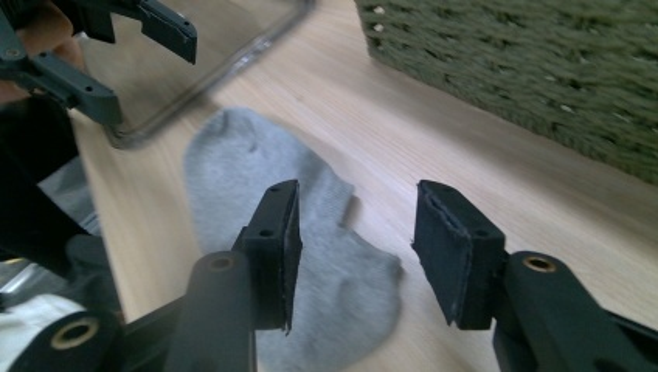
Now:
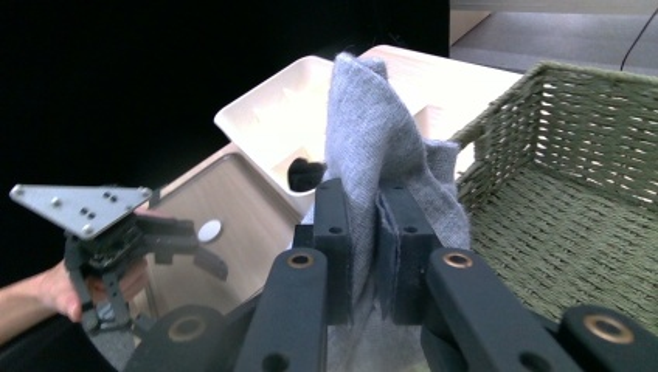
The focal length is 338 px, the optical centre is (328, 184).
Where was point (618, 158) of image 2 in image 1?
out of view
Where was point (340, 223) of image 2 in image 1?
on the gripper
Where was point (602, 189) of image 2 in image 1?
out of view
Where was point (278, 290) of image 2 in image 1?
on the gripper
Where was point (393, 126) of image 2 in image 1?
moved
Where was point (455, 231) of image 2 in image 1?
moved
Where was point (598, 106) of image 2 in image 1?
out of view
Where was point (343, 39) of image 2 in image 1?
out of view
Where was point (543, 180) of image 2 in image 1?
out of view
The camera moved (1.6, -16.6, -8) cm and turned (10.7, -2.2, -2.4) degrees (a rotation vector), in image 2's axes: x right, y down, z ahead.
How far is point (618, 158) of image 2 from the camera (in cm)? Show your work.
Match in image 1: out of view, so can't triangulate
Depth ≈ 28.6 cm
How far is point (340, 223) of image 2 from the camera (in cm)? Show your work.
Match in image 1: it moves with the camera, so can't triangulate
Depth ≈ 7.9 cm
